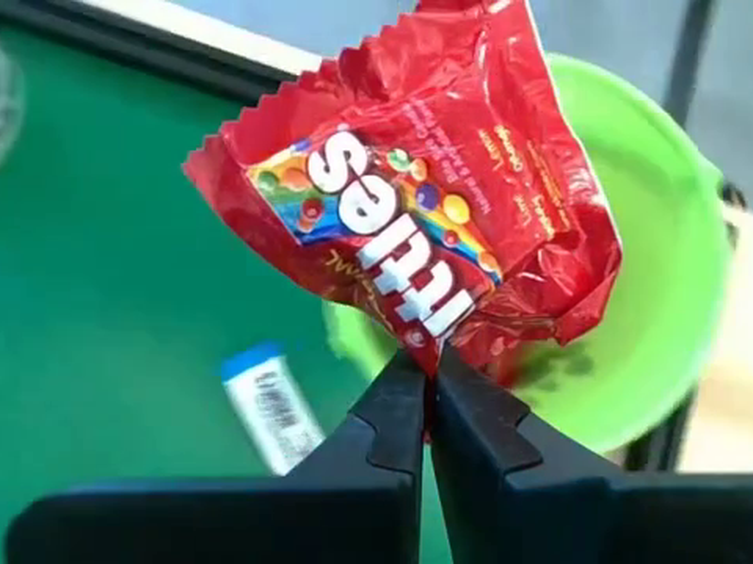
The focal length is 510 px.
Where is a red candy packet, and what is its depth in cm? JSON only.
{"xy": [397, 179], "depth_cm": 9.6}
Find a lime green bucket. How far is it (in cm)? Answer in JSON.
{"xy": [603, 386], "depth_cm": 19.7}
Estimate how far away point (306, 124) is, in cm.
9.5
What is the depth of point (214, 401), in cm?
27.2
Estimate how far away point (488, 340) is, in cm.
11.2
